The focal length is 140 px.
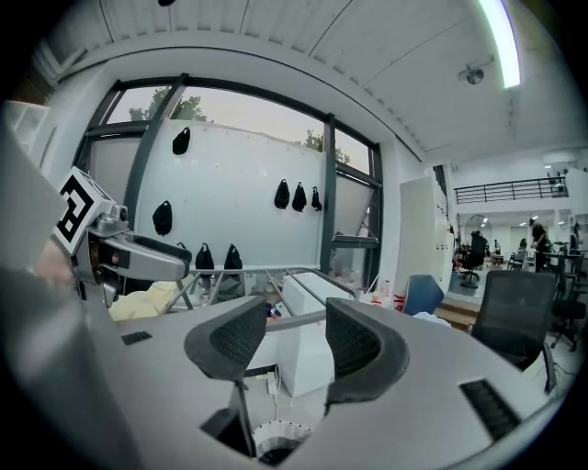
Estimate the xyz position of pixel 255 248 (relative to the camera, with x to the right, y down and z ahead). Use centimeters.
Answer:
(-32.2, 15.6, 110.7)

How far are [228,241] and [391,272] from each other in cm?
178.8

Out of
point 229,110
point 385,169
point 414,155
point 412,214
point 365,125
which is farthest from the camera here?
point 414,155

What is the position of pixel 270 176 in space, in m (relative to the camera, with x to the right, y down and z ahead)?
(-0.215, -0.456, 1.156)

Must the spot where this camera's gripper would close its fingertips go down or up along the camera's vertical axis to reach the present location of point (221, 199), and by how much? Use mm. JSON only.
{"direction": "up", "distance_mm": 282}

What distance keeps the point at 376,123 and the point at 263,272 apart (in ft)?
6.956

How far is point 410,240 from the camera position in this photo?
4.307 ft

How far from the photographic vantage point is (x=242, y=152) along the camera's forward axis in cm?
104.9

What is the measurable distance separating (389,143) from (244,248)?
229.4cm

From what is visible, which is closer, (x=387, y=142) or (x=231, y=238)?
(x=231, y=238)

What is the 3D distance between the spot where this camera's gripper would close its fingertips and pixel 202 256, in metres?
1.021

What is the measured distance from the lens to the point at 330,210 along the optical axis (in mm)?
1308

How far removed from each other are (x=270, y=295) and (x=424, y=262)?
1634 mm

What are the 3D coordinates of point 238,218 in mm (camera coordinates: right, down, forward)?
(-447, -88, 1048)

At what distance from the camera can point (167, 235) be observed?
0.816 meters

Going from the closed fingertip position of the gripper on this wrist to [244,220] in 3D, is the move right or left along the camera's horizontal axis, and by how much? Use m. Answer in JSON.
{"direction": "left", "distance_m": 0.394}

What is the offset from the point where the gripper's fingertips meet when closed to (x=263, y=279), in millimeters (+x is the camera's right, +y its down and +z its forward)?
(-305, 436, 1185)

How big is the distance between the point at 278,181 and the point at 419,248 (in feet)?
5.294

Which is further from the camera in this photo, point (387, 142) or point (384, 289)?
point (387, 142)

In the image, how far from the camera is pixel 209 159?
0.938 m

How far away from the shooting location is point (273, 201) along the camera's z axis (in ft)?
3.834

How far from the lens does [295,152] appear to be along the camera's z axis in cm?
125.6

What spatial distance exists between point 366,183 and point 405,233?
30.94 inches

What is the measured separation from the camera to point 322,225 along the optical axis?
4.406 feet

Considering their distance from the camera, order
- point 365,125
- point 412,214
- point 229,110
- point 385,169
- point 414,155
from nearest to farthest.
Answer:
point 229,110 < point 412,214 < point 365,125 < point 385,169 < point 414,155

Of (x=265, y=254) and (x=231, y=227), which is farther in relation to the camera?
(x=265, y=254)

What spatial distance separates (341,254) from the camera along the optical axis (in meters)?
1.612
